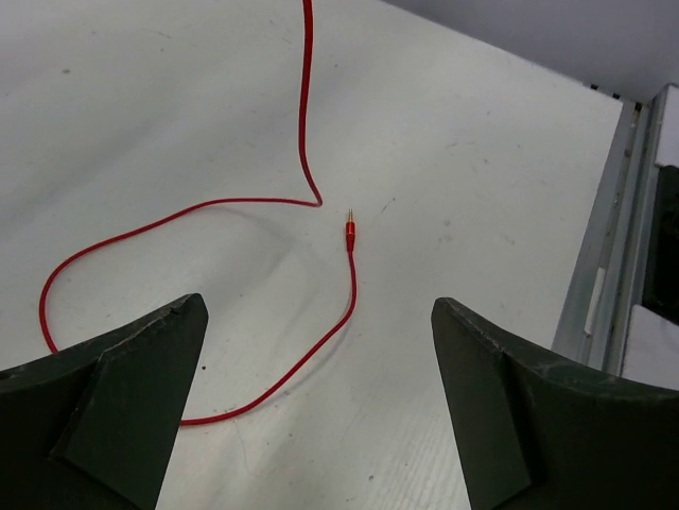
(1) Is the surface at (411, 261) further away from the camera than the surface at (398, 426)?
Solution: yes
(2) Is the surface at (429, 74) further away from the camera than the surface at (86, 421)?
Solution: yes
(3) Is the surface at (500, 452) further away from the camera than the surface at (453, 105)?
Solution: no
